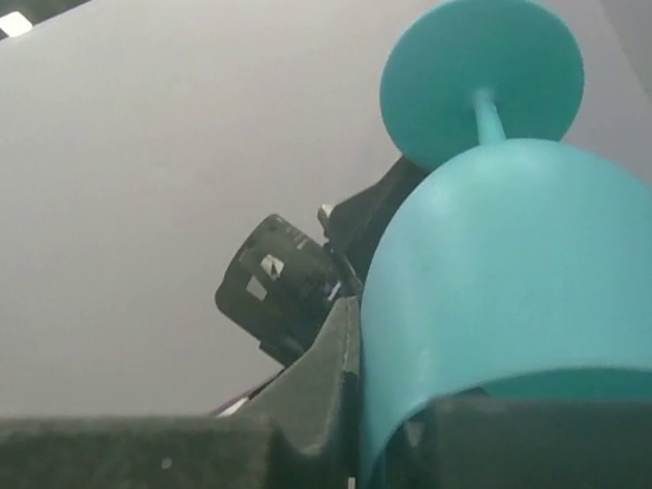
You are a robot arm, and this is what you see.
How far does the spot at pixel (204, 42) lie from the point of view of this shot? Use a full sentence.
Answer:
From the lens, the spot at pixel (204, 42) is about 80.0 centimeters away.
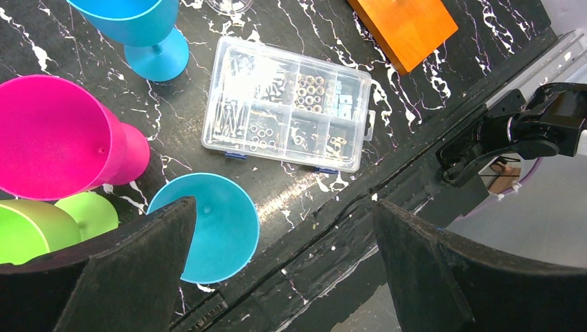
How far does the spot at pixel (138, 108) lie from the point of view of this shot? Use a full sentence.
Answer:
From the lens, the spot at pixel (138, 108) is about 36.4 centimeters away.
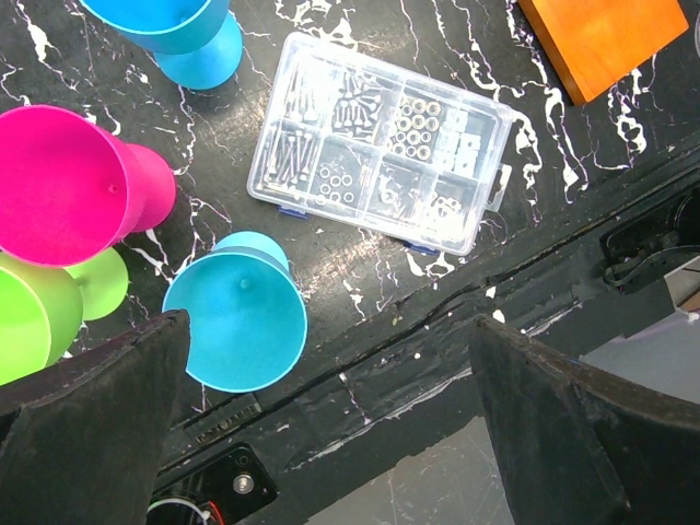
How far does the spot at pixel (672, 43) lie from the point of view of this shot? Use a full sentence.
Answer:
From the lens, the spot at pixel (672, 43) is about 46.8 centimeters away.
